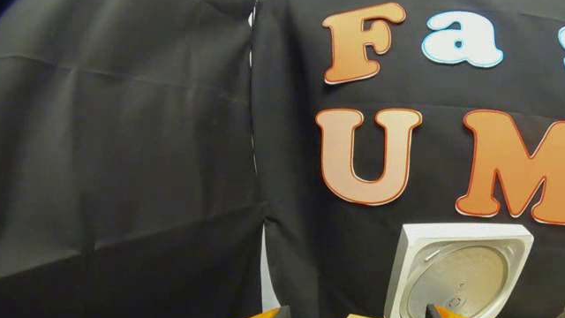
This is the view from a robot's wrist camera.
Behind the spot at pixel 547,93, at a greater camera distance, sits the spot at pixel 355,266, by 31.6 centimetres.
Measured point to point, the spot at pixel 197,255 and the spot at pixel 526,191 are 87.1 centimetres apart.
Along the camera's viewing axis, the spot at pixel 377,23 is 76.0 centimetres out.
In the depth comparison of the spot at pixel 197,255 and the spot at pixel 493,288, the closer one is the spot at pixel 493,288.
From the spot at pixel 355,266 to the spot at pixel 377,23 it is 87.7 centimetres.
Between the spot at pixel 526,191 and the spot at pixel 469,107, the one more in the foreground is the spot at pixel 526,191.
